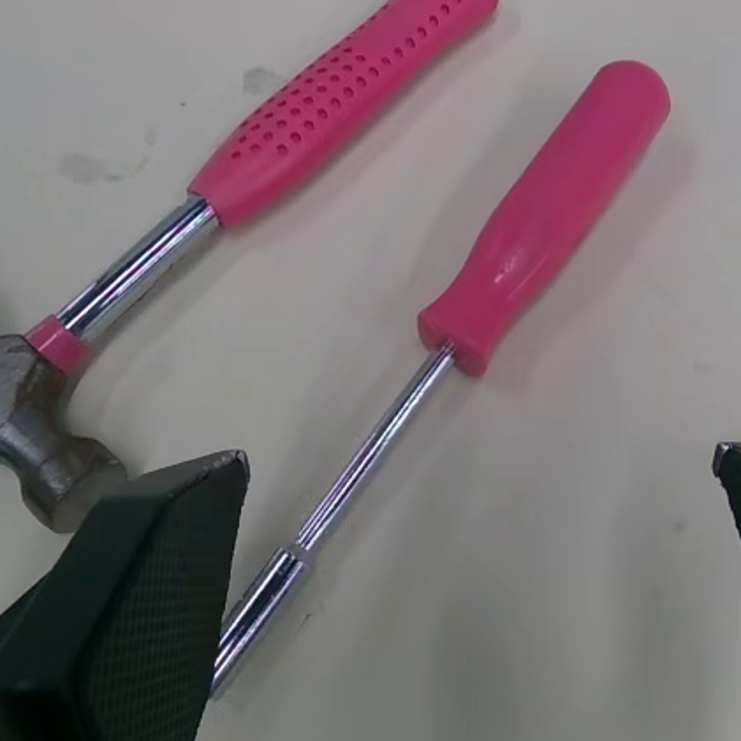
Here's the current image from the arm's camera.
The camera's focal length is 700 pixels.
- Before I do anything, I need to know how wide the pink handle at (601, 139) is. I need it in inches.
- approximately 0.7 in
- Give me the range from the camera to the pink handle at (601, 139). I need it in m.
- approximately 0.152 m
